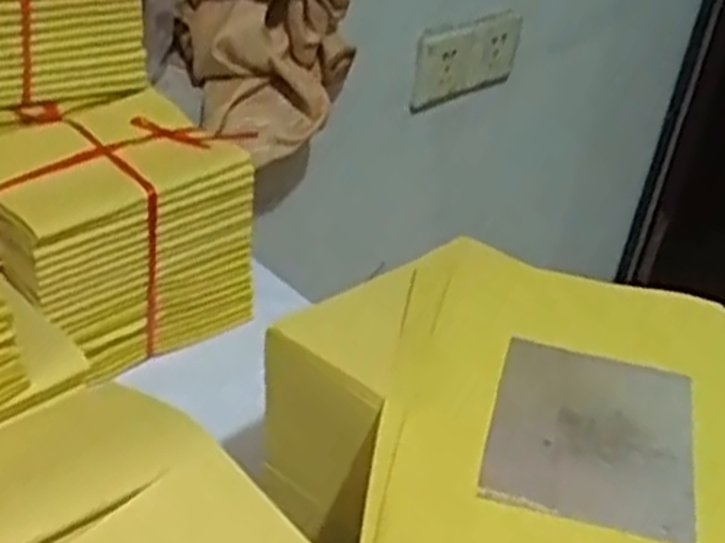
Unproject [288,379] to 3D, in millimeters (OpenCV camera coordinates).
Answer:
(-36, 53, 482)

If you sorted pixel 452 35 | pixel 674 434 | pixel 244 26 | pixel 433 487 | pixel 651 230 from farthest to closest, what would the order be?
1. pixel 651 230
2. pixel 452 35
3. pixel 244 26
4. pixel 674 434
5. pixel 433 487

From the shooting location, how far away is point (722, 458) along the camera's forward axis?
1.362 feet

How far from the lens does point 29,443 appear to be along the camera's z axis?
0.528 meters

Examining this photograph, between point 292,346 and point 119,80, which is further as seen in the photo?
point 119,80

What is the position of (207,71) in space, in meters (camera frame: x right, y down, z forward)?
(-0.147, -0.189, 0.941)

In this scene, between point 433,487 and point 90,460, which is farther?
point 90,460

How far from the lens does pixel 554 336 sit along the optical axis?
48.2 cm

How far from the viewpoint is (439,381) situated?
448 millimetres

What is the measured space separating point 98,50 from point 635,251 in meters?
1.232

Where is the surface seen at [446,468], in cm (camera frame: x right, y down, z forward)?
(3.4, 8.0, 40.6)

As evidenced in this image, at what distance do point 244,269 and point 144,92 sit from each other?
149 mm

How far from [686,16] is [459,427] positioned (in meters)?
1.144

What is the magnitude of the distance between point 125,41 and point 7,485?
1.109 ft

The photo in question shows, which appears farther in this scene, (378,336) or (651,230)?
(651,230)

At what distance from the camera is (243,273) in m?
0.724

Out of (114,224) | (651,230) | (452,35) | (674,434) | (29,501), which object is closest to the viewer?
(674,434)

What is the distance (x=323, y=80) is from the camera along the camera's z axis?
989 mm

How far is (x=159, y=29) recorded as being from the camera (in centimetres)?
89.9

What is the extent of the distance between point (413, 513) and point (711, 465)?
0.125 metres

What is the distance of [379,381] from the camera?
0.445m

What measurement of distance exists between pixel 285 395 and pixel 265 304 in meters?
0.264

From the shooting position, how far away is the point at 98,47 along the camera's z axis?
2.286 feet
